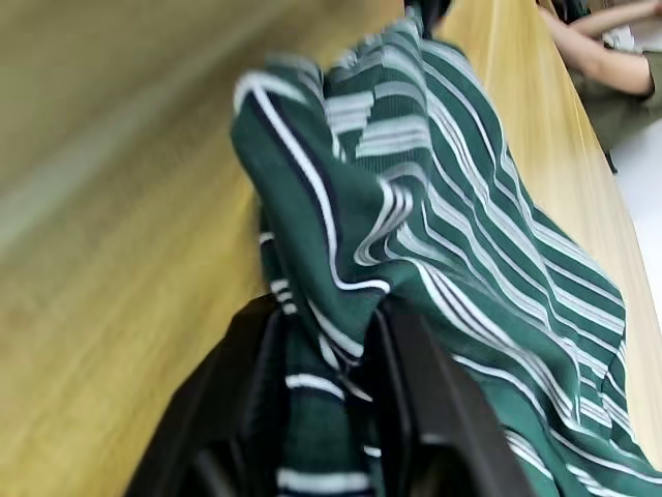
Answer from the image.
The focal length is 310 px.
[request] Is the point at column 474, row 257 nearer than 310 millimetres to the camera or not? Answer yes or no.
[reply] Yes.
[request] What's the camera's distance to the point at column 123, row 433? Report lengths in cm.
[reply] 6.9 centimetres.
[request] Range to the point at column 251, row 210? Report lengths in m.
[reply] 0.099 metres.
